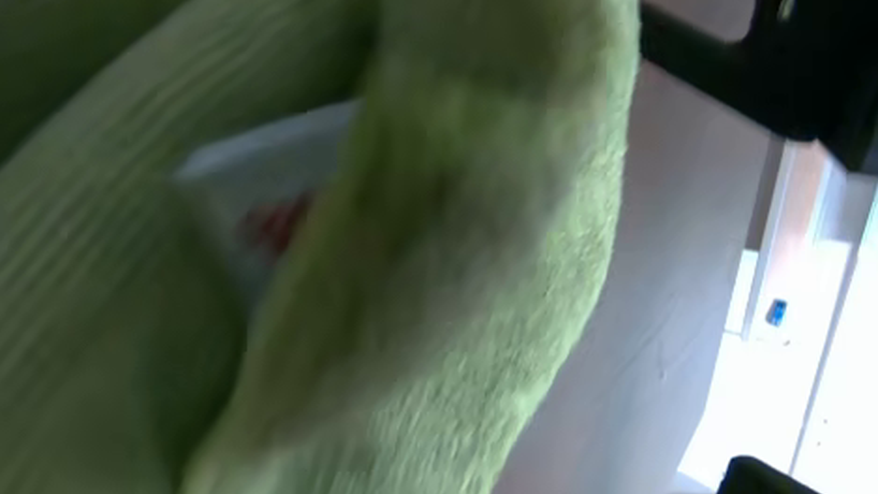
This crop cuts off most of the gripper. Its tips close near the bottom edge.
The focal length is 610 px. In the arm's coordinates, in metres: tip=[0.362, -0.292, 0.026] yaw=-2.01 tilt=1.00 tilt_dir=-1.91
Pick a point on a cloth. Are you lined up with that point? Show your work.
Cloth: at (79, 472)
Going straight down, the gripper lands at: (243, 401)
Gap right in the picture ≈ -0.037 m
Gap up in the picture ≈ 0.016 m (as if seen from straight overhead; perspective puts the point's pixel below the landing spot)
Picture right, in the arm's axes = (cos(yaw), sin(yaw)) = (cos(-2.01), sin(-2.01)) = (-0.425, -0.905)
Picture up, in the arm's axes = (-sin(yaw), cos(yaw)) = (0.905, -0.425)
Move = gap right × picture right + gap up × picture up = -0.037 × (-0.425, -0.905) + 0.016 × (0.905, -0.425) = (0.030, 0.027) m
Goal = tip + move = (0.362, -0.292) + (0.030, 0.027) = (0.392, -0.265) m
Length of the move = √(0.030² + 0.027²) = 0.040 m
Lined up (within 0.02 m)? 0.040 ≥ 0.02, so no
